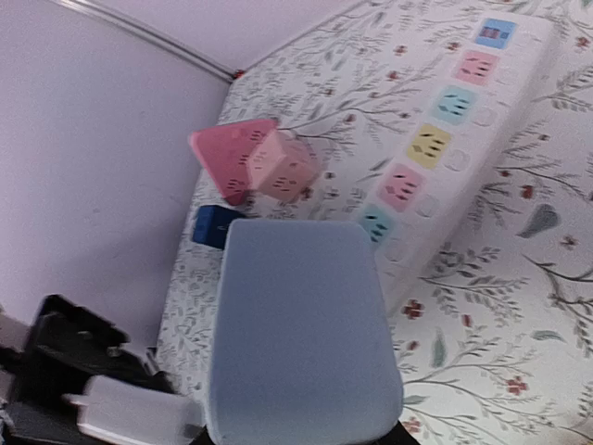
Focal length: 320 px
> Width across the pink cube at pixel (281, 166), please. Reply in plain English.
Just about 75 mm.
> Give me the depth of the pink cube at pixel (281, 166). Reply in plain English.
I'd estimate 350 mm.
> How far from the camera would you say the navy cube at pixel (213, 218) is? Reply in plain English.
The depth is 438 mm.
